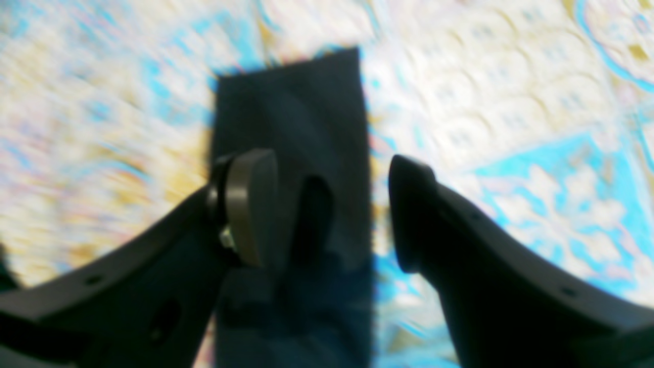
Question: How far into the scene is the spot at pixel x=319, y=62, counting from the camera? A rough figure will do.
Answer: 19 cm

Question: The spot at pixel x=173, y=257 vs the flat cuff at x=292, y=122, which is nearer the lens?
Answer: the spot at pixel x=173, y=257

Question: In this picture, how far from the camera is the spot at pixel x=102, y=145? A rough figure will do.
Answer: 22 cm

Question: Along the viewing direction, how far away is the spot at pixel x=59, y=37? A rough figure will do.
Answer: 25 cm

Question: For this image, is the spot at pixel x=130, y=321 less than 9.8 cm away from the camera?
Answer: yes

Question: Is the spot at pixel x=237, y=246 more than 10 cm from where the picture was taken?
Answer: no

